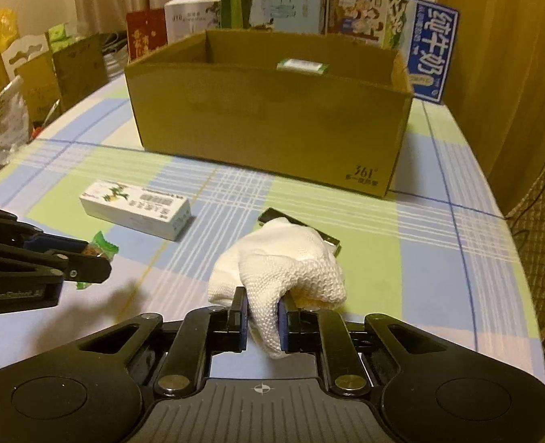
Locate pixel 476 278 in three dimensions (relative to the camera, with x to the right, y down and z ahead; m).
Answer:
(0.204, 0.057, 0.247)

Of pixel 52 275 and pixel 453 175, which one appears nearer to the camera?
pixel 52 275

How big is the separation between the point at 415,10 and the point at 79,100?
4.311 ft

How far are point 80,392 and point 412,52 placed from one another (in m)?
0.68

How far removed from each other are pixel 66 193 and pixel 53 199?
21 millimetres

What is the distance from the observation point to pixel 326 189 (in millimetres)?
339

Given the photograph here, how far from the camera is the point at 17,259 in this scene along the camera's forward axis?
106 mm

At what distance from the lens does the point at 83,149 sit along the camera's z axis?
400mm

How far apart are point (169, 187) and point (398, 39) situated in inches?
20.66

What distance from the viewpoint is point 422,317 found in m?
0.22

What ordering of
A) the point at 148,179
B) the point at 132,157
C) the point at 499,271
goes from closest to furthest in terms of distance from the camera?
the point at 499,271 → the point at 148,179 → the point at 132,157

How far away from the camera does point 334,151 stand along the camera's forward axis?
30.6cm

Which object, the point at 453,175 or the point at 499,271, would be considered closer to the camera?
the point at 499,271

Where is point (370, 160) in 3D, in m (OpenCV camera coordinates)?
(0.103, -0.064, 0.299)

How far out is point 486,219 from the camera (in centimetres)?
30.9

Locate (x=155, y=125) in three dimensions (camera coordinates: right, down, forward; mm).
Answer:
(-150, -124, 356)

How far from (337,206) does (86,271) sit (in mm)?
248

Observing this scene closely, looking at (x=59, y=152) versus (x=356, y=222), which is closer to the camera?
(x=356, y=222)

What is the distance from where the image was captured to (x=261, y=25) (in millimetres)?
513

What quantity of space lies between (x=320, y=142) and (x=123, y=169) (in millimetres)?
255

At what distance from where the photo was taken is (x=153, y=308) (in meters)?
0.22

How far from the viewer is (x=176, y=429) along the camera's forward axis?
42 millimetres

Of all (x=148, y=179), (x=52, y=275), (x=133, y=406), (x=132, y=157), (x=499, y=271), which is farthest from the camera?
(x=132, y=157)
